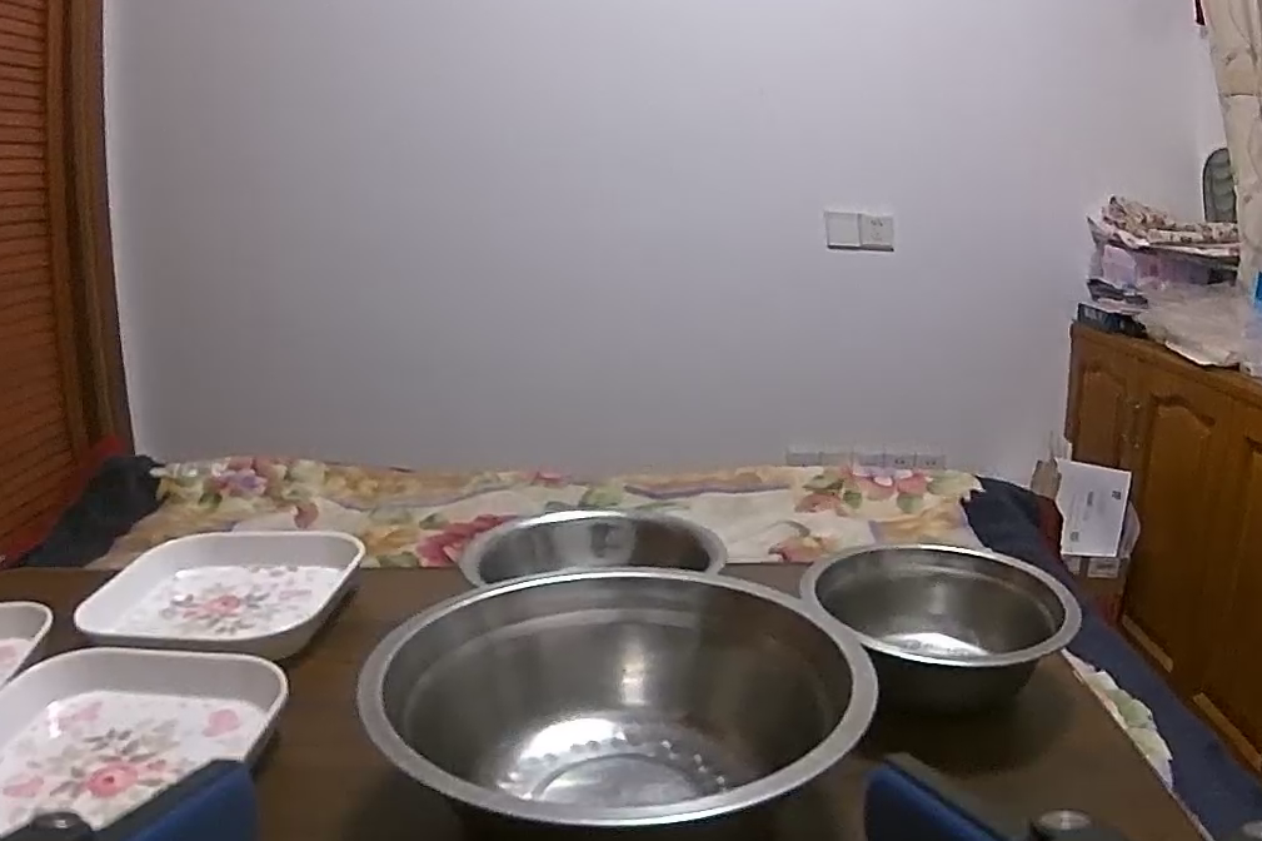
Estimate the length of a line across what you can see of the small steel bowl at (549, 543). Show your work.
Real span ≈ 13.4 cm
Edges: (462, 552), (717, 536)
Span in the image = √((717 − 462)² + (552 − 536)²) = 256 px
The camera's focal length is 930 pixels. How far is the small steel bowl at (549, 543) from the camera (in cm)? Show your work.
Distance = focal length × real span / span in the image = 930 × 13.4 / 256 = 48.7 cm
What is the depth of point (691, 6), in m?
1.934
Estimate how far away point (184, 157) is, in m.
2.140
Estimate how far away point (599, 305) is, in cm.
220.0
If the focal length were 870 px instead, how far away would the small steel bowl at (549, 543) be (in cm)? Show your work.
Distance = focal length × real span / span in the image = 870 × 13.4 / 256 = 45.5 cm
